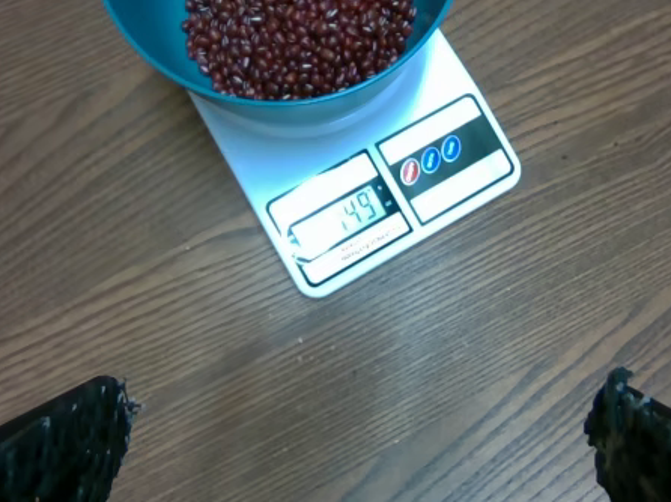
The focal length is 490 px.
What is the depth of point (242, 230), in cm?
30.0
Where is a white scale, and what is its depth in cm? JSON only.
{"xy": [357, 184], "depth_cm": 28.7}
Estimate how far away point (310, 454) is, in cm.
27.9
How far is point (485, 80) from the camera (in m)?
0.32
